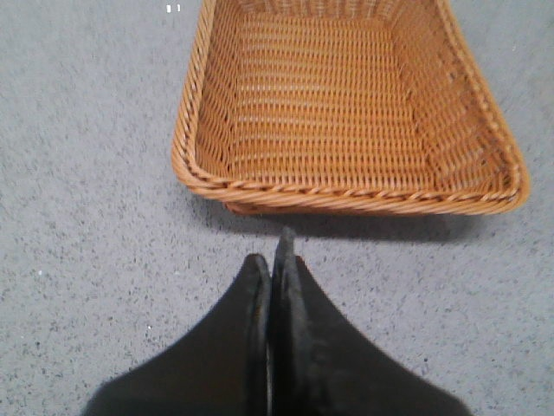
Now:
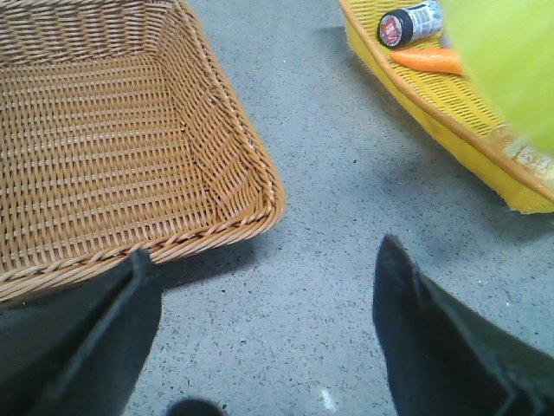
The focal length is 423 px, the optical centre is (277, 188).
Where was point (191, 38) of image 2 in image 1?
[435, 10]
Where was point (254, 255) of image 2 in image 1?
[466, 233]
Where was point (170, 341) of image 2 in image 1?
[380, 286]
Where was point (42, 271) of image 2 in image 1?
[306, 191]
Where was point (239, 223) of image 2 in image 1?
[480, 197]
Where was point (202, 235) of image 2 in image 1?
[442, 199]
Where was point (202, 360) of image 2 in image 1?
[407, 311]
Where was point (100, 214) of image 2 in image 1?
[332, 157]
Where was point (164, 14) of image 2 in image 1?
out of view
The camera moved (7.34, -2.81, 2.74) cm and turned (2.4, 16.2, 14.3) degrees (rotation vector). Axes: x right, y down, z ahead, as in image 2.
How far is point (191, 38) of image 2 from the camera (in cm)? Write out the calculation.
Match in image 1: (435, 10)
Lens distortion: small
Without the rotation = (435, 10) rotated by (-2.4, -16.2, -14.3) degrees = (266, 21)
Parallax in x = 266 − 191 = 75 px
Pixels from centre = 266 − 277 = -11 px
Depth = (focal length × move right − pixels from centre × move ahead) / parallax = (423 × 7.34 − (-11) × 2.74) / 75 = (3104.82 − (-30.14)) / 75 = 3134.96 / 75 = 41.8 cm
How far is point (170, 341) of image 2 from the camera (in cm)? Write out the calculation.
Match in image 1: (380, 286)
Lens distortion: small
Without the rotation = (380, 286) rotated by (-2.4, -16.2, -14.3) degrees = (282, 288)
Parallax in x = 282 − 170 = 112 px
Pixels from centre = 282 − 277 = 5 px
Depth = (focal length × move right − pixels from centre × move ahead) / parallax = (423 × 7.34 − 5 × 2.74) / 112 = (3104.82 − 13.7) / 112 = 3091.12 / 112 = 27.6 cm
